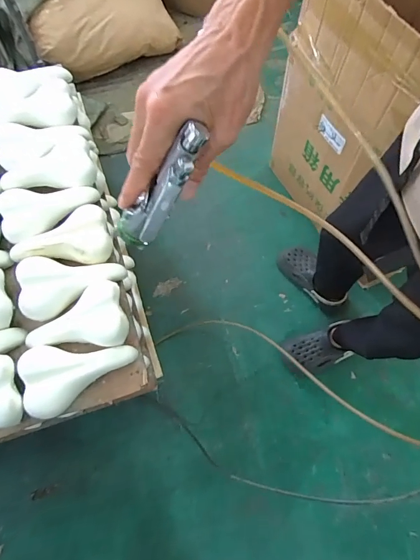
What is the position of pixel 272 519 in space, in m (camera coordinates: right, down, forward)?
(0.180, 0.688, 1.074)

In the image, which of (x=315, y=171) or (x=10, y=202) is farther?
(x=315, y=171)

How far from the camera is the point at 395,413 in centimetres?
117.5

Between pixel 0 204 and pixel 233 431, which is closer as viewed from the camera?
pixel 0 204

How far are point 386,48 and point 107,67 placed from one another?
133.1cm

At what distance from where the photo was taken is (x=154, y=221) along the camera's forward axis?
0.937 feet

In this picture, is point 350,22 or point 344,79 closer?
point 350,22

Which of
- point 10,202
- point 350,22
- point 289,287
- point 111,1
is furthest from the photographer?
point 111,1

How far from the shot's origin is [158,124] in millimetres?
269

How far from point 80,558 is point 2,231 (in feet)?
3.189

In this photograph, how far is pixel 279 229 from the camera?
1.379 metres

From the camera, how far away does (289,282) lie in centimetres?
132.8

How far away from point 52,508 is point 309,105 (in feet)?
4.685

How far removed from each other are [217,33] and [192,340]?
108.1cm

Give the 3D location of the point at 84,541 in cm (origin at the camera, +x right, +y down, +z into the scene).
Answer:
(-37.4, 77.8, 111.3)

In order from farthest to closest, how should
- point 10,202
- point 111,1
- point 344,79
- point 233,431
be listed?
point 111,1 → point 233,431 → point 10,202 → point 344,79

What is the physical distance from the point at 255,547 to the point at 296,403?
41.5 cm

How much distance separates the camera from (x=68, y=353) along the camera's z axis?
2.930ft

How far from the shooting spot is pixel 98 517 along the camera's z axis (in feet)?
3.707

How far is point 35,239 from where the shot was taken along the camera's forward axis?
96.6 cm

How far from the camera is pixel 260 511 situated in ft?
3.546

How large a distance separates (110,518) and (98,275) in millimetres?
747

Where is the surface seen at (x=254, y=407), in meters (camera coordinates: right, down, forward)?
(0.142, 0.407, 1.193)
